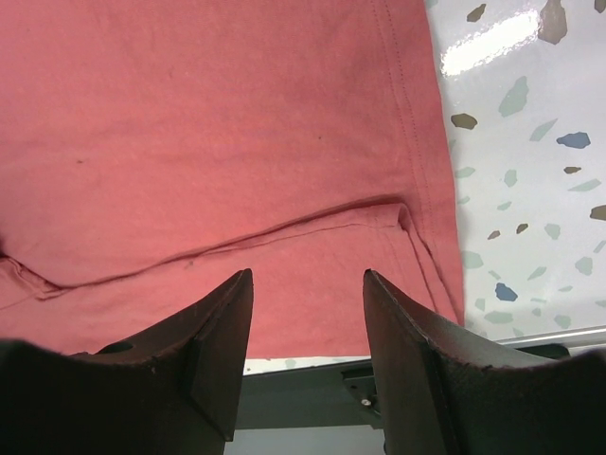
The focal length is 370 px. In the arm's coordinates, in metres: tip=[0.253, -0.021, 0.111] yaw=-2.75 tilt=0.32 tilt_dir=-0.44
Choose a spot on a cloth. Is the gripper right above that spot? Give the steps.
Cloth: at (190, 142)
Going straight down, the gripper lands at: (344, 164)
Error right in the picture ≈ -0.102 m
Error up in the picture ≈ 0.004 m
Picture right, in the arm's axes = (cos(yaw), sin(yaw)) = (cos(-2.75), sin(-2.75)) = (-0.924, -0.382)
Picture up, in the arm's axes = (-sin(yaw), cos(yaw)) = (0.382, -0.924)
Move = error right × picture right + error up × picture up = -0.102 × (-0.924, -0.382) + 0.004 × (0.382, -0.924) = (0.096, 0.035) m
Target = tip + move = (0.253, -0.021) + (0.096, 0.035) = (0.349, 0.014) m
Length of the move = √(0.096² + 0.035²) = 0.102 m
Lined up (within 0.02 m)? 0.102 ≥ 0.02, so no
